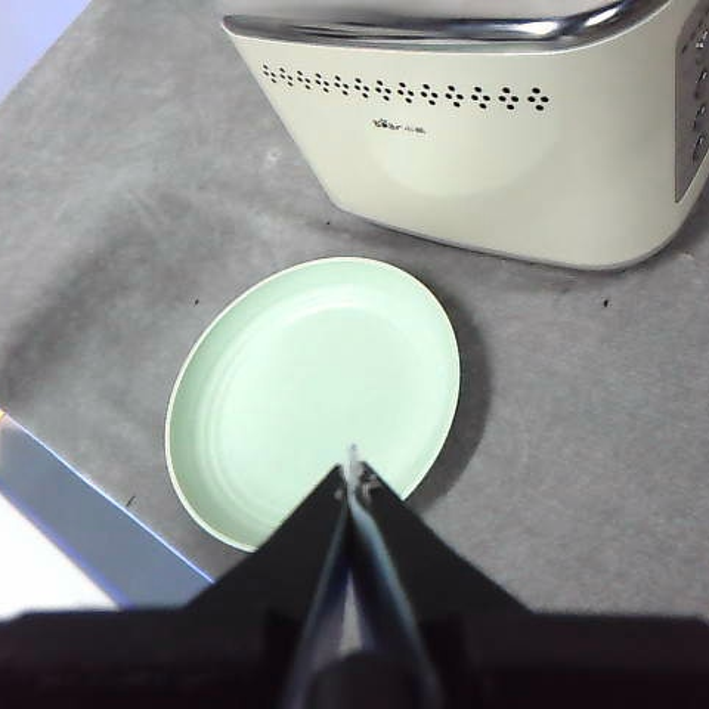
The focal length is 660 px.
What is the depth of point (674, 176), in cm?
33.0
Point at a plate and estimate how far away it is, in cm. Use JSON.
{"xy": [333, 358], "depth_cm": 43.2}
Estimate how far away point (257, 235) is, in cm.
52.4
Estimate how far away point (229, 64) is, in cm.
65.1
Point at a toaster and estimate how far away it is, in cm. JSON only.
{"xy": [536, 139], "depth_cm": 30.4}
